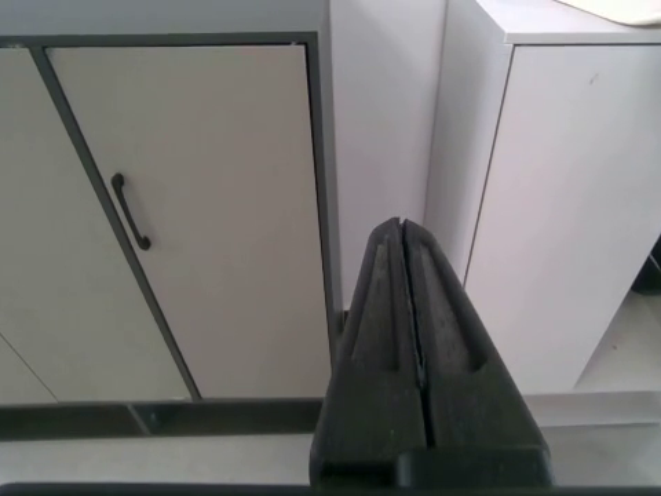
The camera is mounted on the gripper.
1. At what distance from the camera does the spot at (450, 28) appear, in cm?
Approximately 60.7 centimeters.
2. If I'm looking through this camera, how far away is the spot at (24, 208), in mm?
Approximately 543 millimeters.
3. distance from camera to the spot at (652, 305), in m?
Approximately 0.905 meters.
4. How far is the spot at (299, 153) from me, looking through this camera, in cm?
Approximately 46.8 centimeters.
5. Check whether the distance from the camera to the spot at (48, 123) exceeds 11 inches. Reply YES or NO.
YES.
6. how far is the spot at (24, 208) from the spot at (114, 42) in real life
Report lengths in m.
Approximately 0.248 meters.
